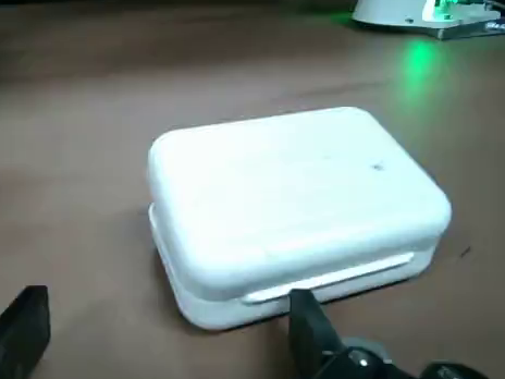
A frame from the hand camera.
Question: Does the box located at [274, 205] appear on the right-hand side relative to the gripper? (yes/no)
Answer: yes

Question: How much up-down offset separates the box located at [274, 205] from the TCP's approach line in the tool frame? (in cm) Just the number. Use signs: + is down.
Answer: -3.4

